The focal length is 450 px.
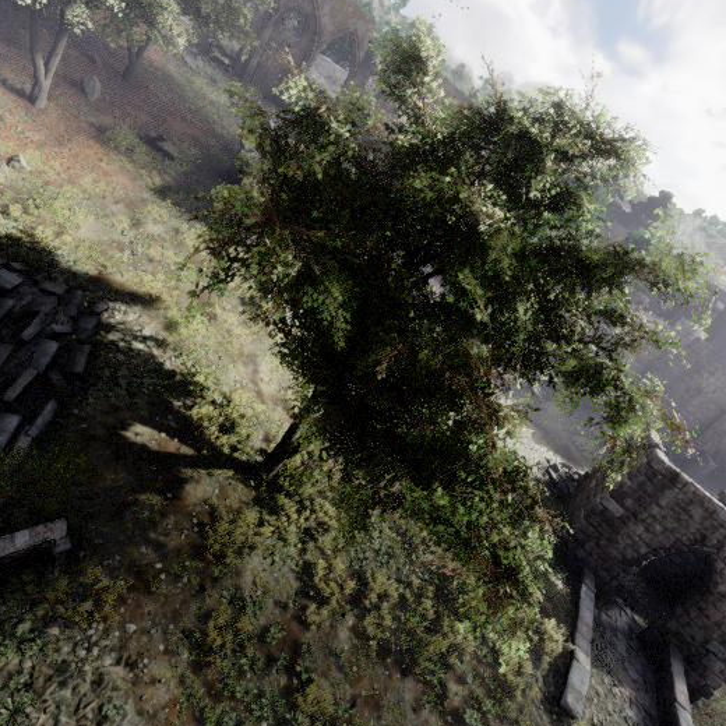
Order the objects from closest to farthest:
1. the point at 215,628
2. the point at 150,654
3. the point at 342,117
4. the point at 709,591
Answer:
the point at 342,117
the point at 150,654
the point at 215,628
the point at 709,591

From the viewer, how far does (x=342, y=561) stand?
1095cm

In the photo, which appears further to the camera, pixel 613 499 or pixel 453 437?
pixel 613 499

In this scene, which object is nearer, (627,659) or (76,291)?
(76,291)

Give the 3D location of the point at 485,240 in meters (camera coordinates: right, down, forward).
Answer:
(1.59, -1.61, 5.72)

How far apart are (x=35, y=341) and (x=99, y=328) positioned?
1.87 metres

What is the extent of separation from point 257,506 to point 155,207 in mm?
11673

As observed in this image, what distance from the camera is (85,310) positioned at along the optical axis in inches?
443

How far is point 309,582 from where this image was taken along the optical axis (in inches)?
396

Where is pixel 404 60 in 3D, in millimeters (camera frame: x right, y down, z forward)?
(707, -5205, 7404)

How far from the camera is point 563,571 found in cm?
1484

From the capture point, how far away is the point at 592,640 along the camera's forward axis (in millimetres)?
13431

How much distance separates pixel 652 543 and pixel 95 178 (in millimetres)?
22403

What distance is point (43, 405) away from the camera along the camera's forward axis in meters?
8.91

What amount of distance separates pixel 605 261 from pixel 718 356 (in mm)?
51088

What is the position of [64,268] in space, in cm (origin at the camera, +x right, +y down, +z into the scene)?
(-800, -257, 1199)

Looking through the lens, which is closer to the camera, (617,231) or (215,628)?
(215,628)

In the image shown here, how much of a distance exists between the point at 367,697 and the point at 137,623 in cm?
471

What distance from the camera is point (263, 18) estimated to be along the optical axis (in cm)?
3252

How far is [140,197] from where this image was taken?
53.0ft

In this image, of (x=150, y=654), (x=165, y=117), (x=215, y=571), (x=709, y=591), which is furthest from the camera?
(x=165, y=117)

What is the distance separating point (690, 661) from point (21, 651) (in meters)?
18.2

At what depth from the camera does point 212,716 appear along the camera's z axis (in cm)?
721
